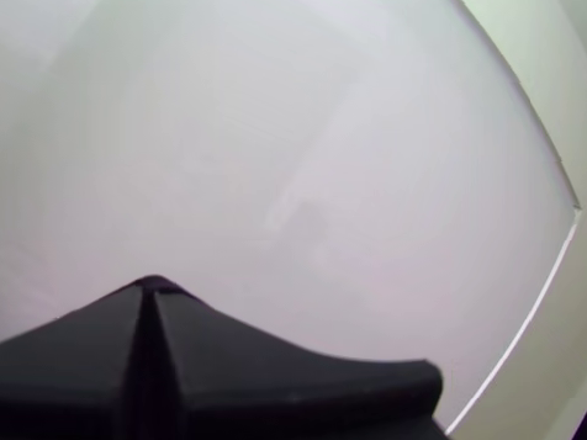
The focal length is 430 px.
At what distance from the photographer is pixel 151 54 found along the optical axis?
2.056 ft

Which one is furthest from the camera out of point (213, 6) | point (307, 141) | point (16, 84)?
point (307, 141)

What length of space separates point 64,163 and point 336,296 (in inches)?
22.50

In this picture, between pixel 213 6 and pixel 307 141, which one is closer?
pixel 213 6

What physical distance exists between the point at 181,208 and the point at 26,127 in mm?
294

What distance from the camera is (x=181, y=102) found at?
66.2cm

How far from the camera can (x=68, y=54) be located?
1.872ft

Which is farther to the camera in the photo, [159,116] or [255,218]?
[255,218]

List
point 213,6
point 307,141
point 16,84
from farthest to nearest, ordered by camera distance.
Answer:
point 307,141 → point 213,6 → point 16,84

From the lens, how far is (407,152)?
0.862m

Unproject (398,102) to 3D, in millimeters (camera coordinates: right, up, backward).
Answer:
(227, 227, -835)

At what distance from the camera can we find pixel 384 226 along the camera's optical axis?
0.870 metres

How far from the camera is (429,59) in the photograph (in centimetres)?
85.3

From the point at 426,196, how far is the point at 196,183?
1.646 ft

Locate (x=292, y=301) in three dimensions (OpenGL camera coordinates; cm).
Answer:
(0.3, -15.5, -81.7)

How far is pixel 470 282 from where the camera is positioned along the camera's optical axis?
40.44 inches

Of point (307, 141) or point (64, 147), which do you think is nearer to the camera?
point (64, 147)

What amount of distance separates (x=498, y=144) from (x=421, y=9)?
383 millimetres

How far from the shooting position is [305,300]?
2.715 ft

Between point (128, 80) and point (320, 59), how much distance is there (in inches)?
13.73

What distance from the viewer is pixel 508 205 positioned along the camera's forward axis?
103.8 centimetres

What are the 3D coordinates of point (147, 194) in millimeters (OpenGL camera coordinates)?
(-238, 42, -667)

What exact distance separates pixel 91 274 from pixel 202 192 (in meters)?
0.235
